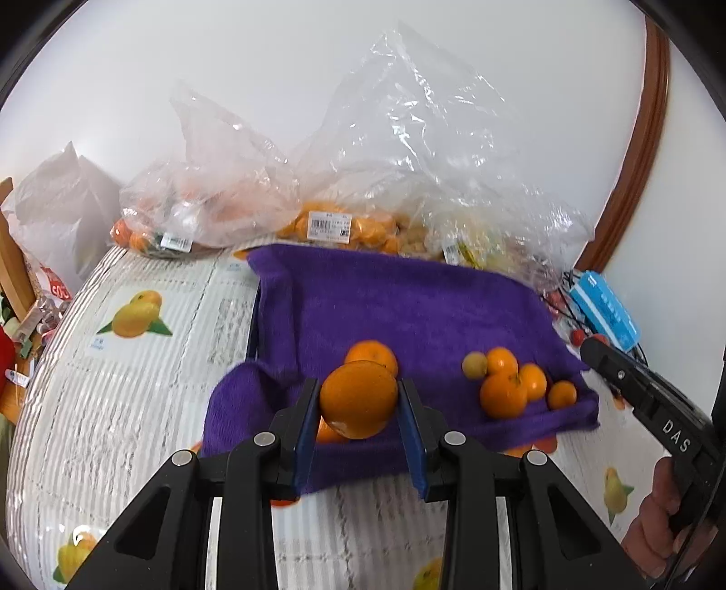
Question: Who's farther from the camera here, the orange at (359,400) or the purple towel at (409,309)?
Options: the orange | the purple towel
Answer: the purple towel

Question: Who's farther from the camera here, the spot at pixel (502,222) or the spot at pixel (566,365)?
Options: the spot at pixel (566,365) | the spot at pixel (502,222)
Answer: the spot at pixel (502,222)

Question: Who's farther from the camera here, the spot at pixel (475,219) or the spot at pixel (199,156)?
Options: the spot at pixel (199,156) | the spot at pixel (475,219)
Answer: the spot at pixel (475,219)

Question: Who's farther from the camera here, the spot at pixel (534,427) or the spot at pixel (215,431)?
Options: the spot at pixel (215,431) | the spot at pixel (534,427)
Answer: the spot at pixel (534,427)

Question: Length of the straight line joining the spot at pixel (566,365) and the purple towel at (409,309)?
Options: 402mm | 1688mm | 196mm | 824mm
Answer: 196mm

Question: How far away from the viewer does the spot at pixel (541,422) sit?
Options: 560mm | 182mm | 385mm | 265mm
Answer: 182mm

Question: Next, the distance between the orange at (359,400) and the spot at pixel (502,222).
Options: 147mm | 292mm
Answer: 292mm

